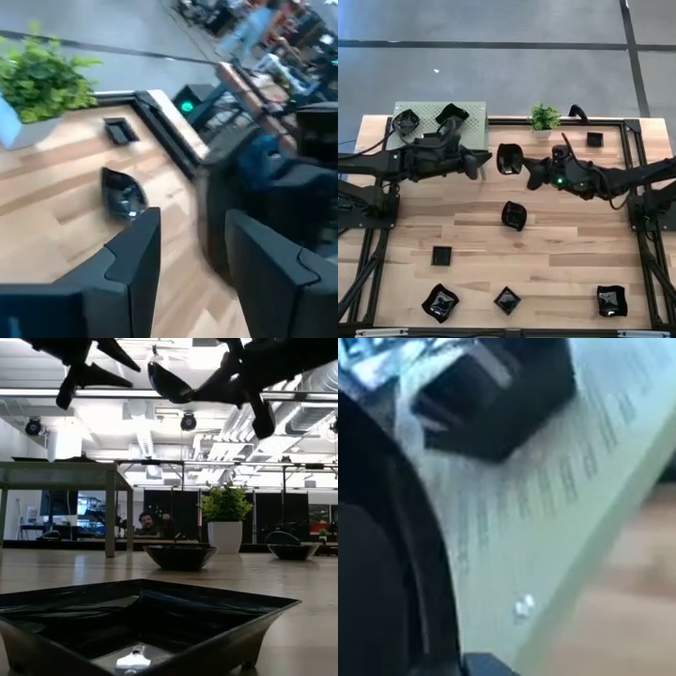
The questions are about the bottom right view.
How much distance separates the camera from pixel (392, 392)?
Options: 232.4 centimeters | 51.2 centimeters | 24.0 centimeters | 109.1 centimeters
51.2 centimeters
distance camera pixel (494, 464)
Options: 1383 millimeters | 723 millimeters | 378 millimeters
378 millimeters
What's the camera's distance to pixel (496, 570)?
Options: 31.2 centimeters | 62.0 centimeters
31.2 centimeters
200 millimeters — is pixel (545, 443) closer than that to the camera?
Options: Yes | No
No
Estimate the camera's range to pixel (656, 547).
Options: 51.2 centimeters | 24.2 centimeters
51.2 centimeters
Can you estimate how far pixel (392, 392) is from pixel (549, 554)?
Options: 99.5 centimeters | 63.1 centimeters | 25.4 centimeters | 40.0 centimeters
25.4 centimeters
